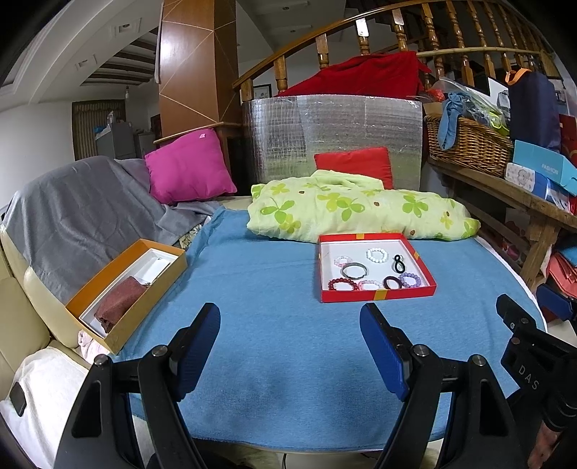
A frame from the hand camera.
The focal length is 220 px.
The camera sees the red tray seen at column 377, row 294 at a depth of 42.2 cm.
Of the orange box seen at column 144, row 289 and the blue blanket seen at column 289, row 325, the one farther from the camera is the orange box.
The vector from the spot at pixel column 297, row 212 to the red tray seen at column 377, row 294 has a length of 35.6 cm.
